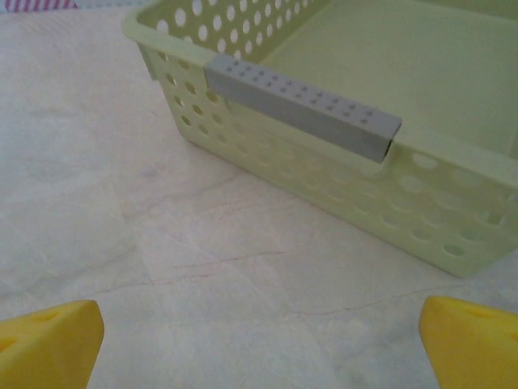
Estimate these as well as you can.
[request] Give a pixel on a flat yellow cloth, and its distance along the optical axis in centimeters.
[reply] not in view
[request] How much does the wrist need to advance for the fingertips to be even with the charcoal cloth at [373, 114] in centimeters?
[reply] not visible
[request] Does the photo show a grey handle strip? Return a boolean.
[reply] true
